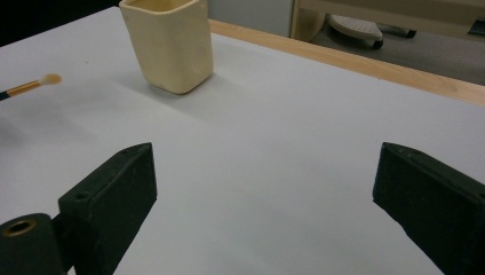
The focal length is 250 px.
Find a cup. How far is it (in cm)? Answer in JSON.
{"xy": [167, 23], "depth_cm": 26.1}
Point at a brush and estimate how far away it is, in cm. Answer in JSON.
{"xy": [50, 78], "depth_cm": 26.0}
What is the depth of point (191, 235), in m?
0.20
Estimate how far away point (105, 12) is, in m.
0.57
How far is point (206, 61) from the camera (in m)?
0.33
